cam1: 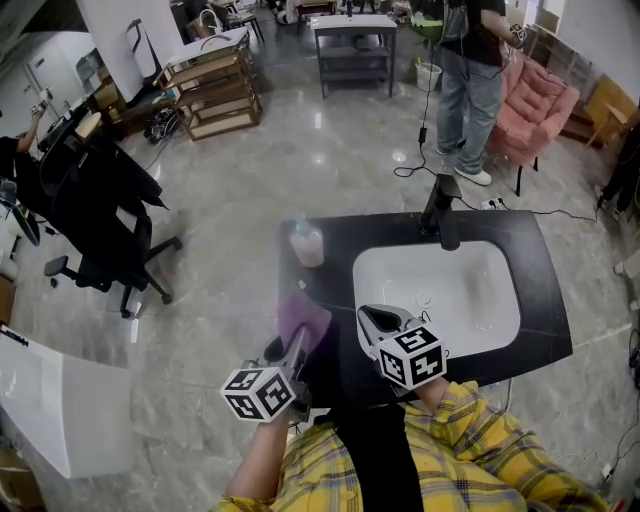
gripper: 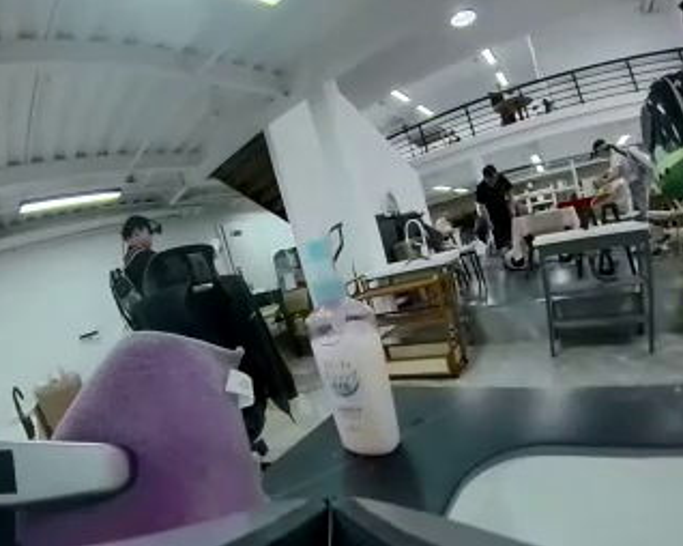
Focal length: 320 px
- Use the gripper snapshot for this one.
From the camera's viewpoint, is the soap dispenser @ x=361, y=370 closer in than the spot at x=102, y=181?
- Yes.
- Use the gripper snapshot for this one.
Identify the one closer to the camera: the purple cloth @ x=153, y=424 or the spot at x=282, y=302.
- The purple cloth @ x=153, y=424.
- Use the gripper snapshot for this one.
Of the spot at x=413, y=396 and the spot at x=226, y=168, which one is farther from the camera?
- The spot at x=226, y=168.
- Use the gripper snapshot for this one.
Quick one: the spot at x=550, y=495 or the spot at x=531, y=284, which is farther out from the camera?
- The spot at x=531, y=284.
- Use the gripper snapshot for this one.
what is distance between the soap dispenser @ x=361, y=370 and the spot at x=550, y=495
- 0.17 m.
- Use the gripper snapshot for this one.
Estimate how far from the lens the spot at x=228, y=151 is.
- 3.96 m.
